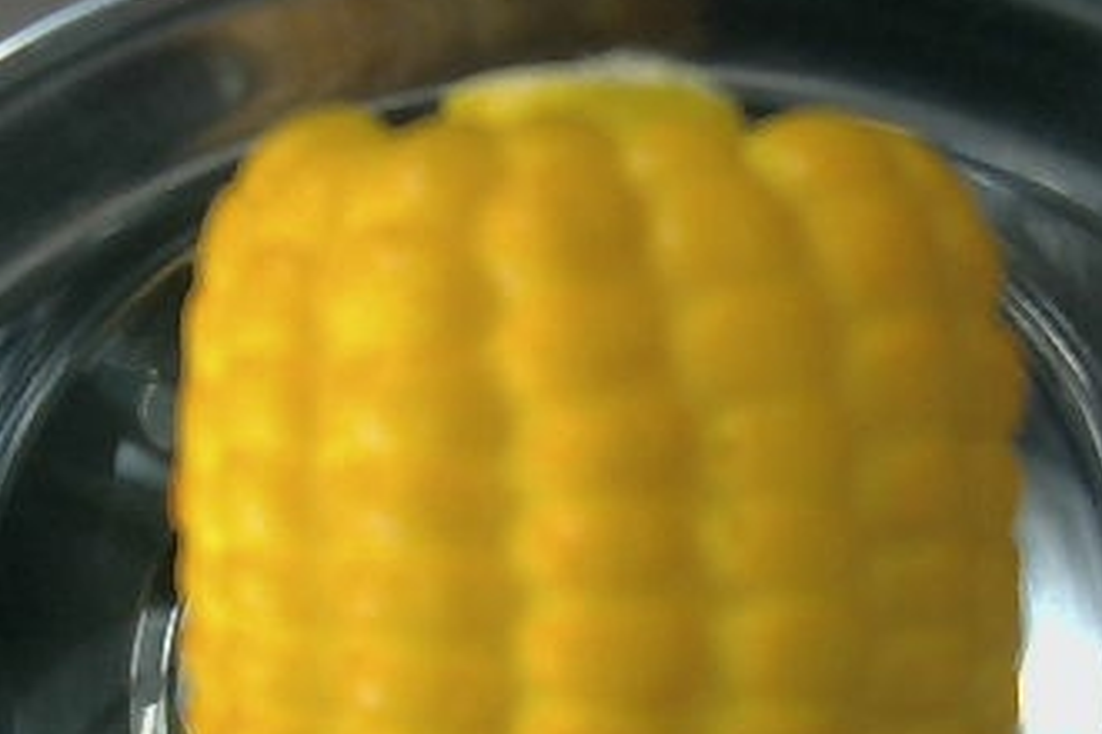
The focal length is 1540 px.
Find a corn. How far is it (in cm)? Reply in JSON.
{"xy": [599, 485], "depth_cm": 8.4}
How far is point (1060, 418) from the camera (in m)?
0.215
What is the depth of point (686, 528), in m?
0.085
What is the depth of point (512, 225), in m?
0.086
